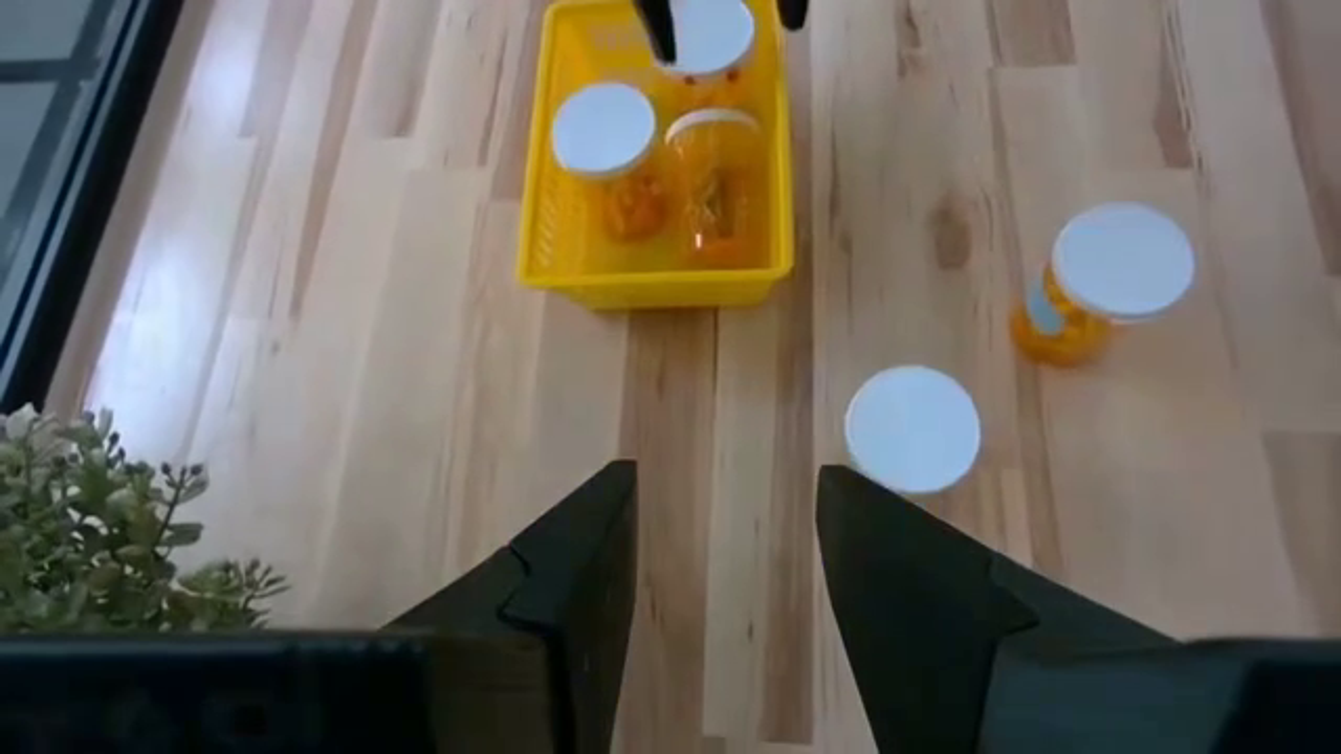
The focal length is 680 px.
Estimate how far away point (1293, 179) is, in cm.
30.8
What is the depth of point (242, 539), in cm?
32.4
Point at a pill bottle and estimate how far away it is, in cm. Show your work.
Location: (1115, 279)
Edges: (1063, 232), (1123, 323)
Size in the image = sqrt((1123 - 1063)**2 + (323 - 232)**2) = 109 px
True size ~ 3.9 cm
Depth = focal length * true size / size in the image = 680 * 3.9 / 109 = 24.3 cm
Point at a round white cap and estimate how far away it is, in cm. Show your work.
Location: (910, 428)
Edges: (845, 430), (979, 430)
Size in the image = 979 - 845 = 134 px
True size ~ 4.5 cm
Depth = focal length * true size / size in the image = 680 * 4.5 / 134 = 22.8 cm
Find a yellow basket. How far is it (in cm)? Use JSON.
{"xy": [560, 241], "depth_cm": 31.7}
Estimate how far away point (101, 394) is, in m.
0.360
